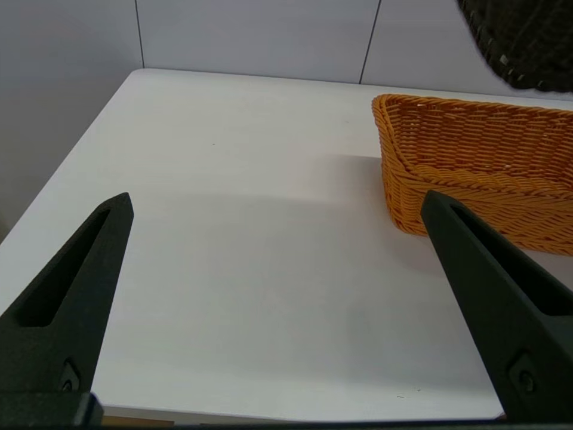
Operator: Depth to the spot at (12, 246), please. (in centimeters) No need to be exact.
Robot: 33 cm
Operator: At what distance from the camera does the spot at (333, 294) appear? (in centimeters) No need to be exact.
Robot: 35 cm
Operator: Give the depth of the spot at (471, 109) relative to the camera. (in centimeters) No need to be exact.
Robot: 48 cm
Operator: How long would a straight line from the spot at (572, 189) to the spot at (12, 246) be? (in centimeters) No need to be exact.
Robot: 62 cm
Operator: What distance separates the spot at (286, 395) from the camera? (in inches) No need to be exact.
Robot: 11 in
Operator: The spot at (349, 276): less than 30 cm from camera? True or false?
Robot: false
